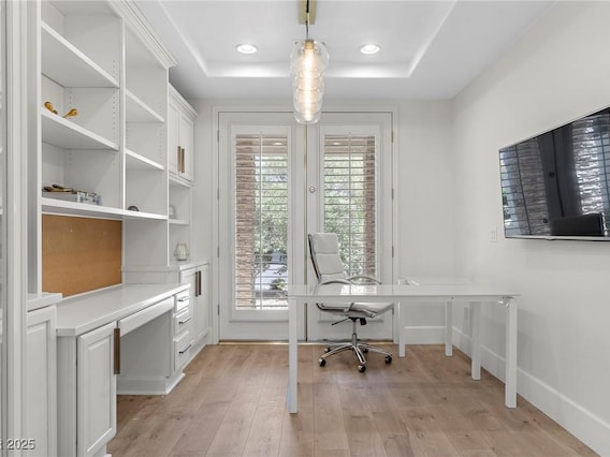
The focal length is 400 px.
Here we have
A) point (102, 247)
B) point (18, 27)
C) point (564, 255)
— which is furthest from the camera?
point (102, 247)

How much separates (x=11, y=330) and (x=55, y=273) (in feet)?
3.46

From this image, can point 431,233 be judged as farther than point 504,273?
Yes

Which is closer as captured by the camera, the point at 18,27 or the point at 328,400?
the point at 18,27

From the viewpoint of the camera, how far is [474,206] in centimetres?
378

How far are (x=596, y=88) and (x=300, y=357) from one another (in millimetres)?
3139

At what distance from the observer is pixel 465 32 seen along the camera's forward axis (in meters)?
2.87

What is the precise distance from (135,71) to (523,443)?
3.78m

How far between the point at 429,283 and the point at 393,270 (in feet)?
3.20

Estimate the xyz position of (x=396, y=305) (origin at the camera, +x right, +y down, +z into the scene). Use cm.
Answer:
(98, 82, 422)

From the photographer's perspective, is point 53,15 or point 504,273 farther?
point 504,273

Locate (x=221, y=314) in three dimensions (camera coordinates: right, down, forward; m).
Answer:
(-0.91, 0.95, 4.40)

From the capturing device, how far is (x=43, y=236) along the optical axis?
238 cm

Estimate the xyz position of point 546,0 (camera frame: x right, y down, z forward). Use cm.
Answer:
(152, -144, 246)

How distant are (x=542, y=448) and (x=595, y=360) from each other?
568mm

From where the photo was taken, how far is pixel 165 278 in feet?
10.8

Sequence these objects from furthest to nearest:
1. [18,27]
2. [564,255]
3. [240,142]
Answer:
1. [240,142]
2. [564,255]
3. [18,27]

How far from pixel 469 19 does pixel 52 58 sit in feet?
8.50

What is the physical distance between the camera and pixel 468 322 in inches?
152

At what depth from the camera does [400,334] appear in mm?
3926

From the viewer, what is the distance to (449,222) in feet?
14.3

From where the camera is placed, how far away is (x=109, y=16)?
8.45ft

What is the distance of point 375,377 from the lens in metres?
3.30
